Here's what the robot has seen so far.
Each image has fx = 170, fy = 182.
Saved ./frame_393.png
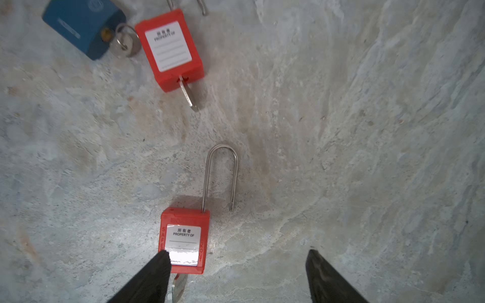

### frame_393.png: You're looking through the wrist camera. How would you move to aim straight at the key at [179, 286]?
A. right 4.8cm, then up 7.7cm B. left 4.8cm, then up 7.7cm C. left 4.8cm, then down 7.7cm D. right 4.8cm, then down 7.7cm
C

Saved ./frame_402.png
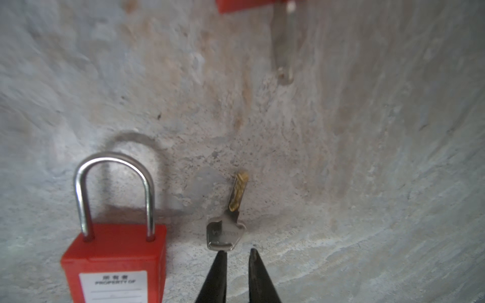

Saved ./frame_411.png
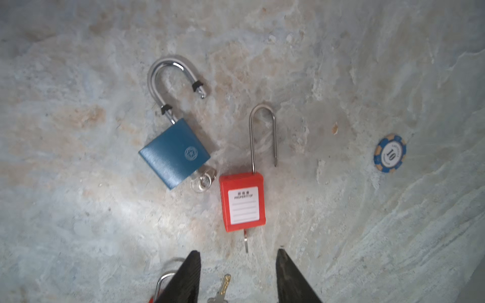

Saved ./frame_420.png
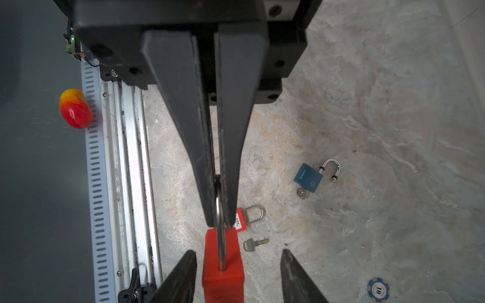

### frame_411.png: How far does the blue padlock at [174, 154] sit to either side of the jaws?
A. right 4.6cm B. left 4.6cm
B

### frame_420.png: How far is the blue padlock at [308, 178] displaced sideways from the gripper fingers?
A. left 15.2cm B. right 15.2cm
B

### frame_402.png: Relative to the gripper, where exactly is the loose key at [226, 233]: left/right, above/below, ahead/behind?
Left 0.3cm, then up 0.4cm, then forward 1.4cm

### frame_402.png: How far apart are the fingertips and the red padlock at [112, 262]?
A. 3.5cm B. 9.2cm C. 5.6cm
C

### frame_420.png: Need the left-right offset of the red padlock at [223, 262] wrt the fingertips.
Left 0.4cm

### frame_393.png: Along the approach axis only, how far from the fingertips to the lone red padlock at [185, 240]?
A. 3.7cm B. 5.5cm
A

